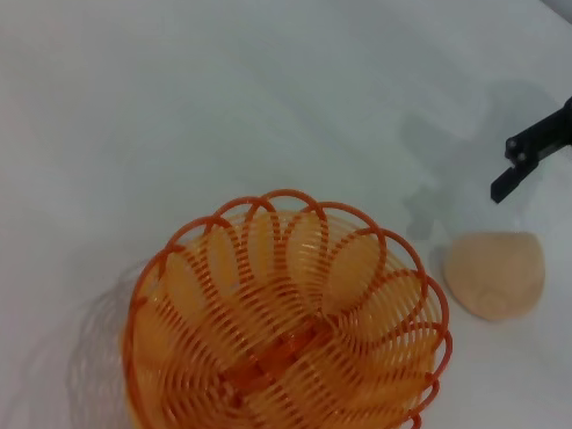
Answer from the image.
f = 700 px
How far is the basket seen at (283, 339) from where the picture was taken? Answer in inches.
13.8 in

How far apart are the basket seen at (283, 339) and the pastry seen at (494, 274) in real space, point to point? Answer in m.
0.156 m

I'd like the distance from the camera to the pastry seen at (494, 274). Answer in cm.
43.4 cm

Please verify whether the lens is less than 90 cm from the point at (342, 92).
Yep

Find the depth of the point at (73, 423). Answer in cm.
29.6 cm

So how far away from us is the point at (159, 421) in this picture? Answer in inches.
11.5 in

